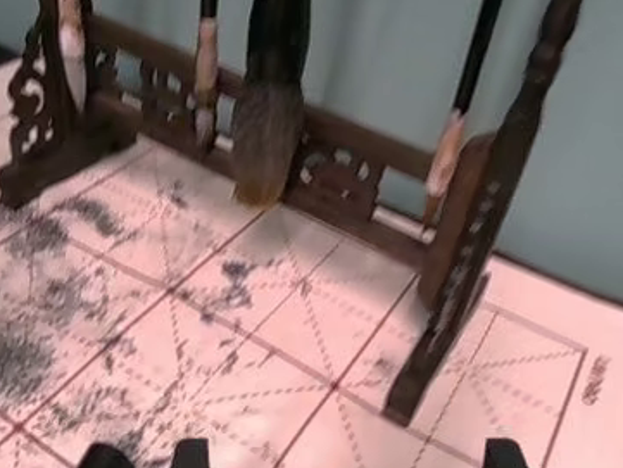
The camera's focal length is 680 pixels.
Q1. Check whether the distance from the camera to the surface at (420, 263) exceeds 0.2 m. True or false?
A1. true

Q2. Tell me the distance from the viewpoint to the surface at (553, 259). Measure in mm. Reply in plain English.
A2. Looking through the camera, the surface at (553, 259) is about 405 mm away.

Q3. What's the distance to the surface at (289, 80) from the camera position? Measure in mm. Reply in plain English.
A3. The distance from the camera to the surface at (289, 80) is 279 mm.

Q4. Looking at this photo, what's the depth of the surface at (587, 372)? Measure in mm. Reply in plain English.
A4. Relative to the camera, the surface at (587, 372) sits at a depth of 344 mm.

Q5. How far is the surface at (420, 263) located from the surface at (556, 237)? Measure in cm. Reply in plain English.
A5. Measured point to point, the surface at (420, 263) and the surface at (556, 237) are 12.6 cm apart.

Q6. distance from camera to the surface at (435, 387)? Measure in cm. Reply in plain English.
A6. In this image, the depth of the surface at (435, 387) is roughly 32.6 cm.

